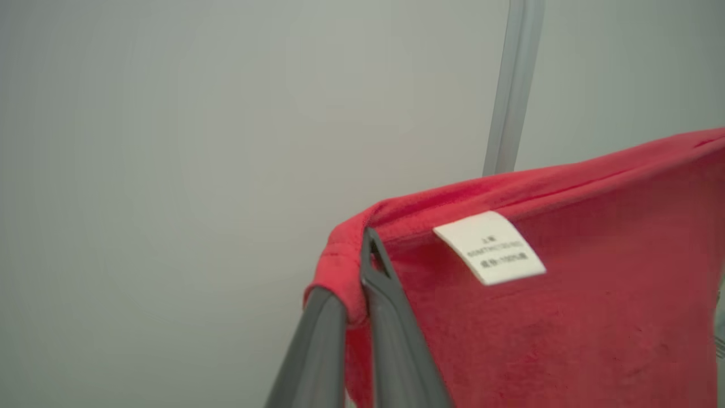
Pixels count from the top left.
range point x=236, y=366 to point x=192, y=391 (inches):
3.0
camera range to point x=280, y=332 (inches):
14.3
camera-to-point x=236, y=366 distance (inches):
14.8
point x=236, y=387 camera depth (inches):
14.8
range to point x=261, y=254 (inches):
14.2
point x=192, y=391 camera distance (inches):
14.8
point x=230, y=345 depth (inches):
14.8
